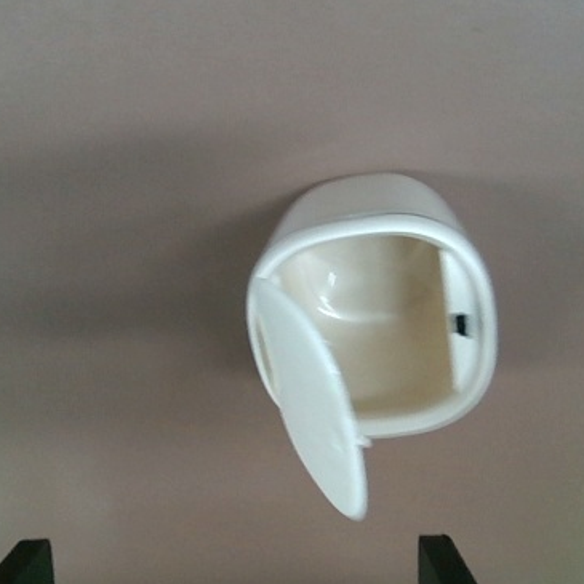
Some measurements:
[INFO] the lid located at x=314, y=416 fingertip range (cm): 19.6
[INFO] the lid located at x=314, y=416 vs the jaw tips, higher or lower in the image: higher
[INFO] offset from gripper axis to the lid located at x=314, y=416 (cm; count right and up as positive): (2.8, -2.7)
